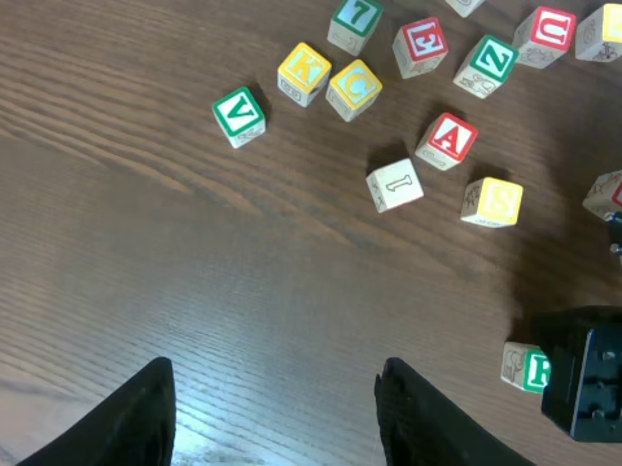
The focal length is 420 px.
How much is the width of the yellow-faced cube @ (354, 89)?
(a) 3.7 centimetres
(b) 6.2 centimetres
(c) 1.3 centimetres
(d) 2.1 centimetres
(a) 3.7 centimetres
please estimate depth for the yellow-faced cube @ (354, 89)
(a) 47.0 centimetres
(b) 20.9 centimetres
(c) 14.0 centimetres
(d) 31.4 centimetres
(d) 31.4 centimetres
